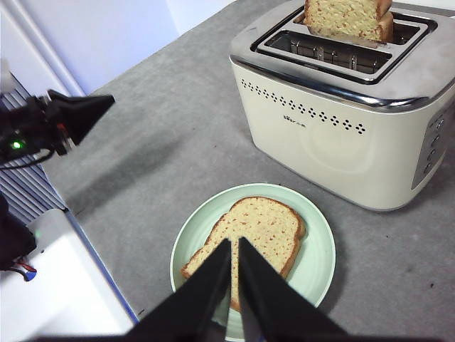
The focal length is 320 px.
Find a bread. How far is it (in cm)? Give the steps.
Pixel: (367, 19)
Endpoints: (303, 20), (392, 20)
Span in pixels = 392 - 303 = 89 px
Physical span: about 10.0 cm
Depth = focal length * physical span / span in pixels = 320 * 10.0 / 89 = 36.0 cm
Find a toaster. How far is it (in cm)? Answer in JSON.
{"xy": [352, 113], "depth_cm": 29.4}
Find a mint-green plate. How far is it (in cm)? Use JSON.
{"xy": [310, 276], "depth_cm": 36.9}
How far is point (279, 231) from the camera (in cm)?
39.0
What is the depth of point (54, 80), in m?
1.314
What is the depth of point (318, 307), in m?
0.348
